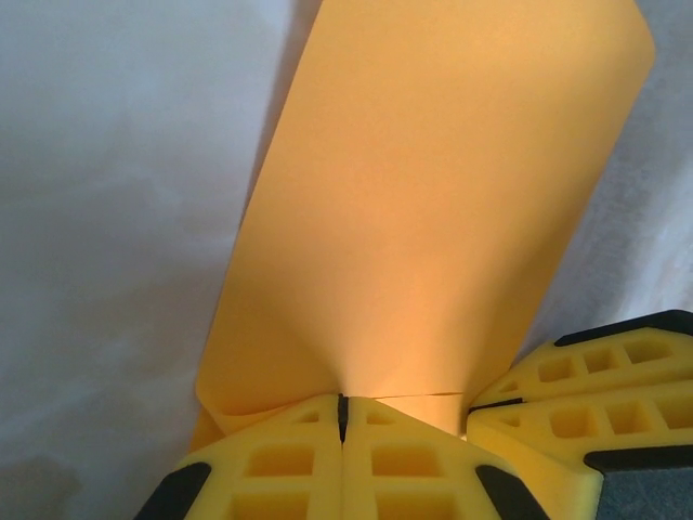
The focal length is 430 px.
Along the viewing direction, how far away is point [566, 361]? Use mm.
127 millimeters.
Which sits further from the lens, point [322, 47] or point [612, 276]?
Point [612, 276].
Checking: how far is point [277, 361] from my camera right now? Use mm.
81 millimeters.
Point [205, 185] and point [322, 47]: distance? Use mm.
29 millimeters.
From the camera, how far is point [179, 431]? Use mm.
73 millimeters.
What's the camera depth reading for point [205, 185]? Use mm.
64 millimeters.
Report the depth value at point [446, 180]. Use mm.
93 millimeters.
